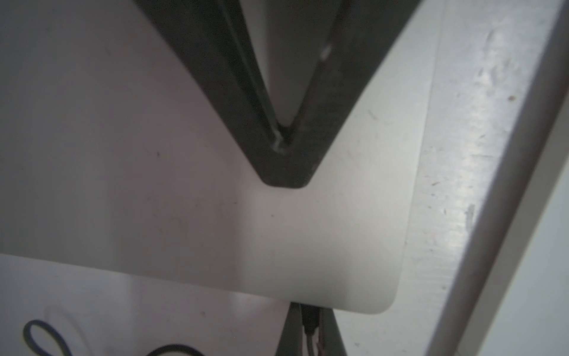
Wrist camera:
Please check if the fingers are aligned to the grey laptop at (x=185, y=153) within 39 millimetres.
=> No.
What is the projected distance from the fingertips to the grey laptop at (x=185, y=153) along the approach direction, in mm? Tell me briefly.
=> 20 millimetres from the fingertips.
